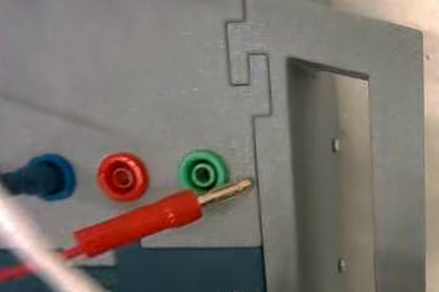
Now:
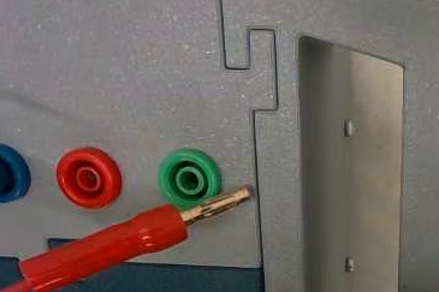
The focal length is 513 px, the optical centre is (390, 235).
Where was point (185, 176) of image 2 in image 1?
[200, 171]
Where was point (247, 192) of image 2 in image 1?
[249, 182]
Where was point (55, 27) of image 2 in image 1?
[100, 60]
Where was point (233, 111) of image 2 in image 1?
[237, 118]
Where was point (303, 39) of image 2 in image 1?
[290, 60]
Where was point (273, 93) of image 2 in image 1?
[268, 102]
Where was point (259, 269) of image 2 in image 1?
[259, 248]
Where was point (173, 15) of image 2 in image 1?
[191, 46]
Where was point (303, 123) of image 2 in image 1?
[292, 125]
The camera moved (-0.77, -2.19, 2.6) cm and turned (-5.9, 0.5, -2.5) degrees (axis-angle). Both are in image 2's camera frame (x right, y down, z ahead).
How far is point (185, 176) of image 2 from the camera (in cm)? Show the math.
Same point in image 1: (200, 171)
Lens distortion: small
Without the rotation = (200, 171) rotated by (5.9, -0.5, 2.5) degrees = (195, 108)
Shift in y = 108 − 176 = -68 px
Pixels from centre = 108 − 235 = -127 px
Depth = (focal length × move down − pixels from centre × move ahead) ÷ shift = (513 × (-2.19) − (-127) × 2.6) ÷ (-68) = (-1123.47 − (-330.2)) ÷ (-68) = -793.27 ÷ (-68) = 11.7 cm
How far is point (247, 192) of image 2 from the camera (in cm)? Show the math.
Same point in image 1: (249, 182)
Lens distortion: small
Without the rotation = (249, 182) rotated by (5.9, -0.5, 2.5) degrees = (245, 121)
Shift in y = 121 − 192 = -71 px
Pixels from centre = 121 − 235 = -114 px
Depth = (focal length × move down − pixels from centre × move ahead) ÷ shift = (513 × (-2.19) − (-114) × 2.6) ÷ (-71) = (-1123.47 − (-296.4)) ÷ (-71) = -827.07 ÷ (-71) = 11.6 cm
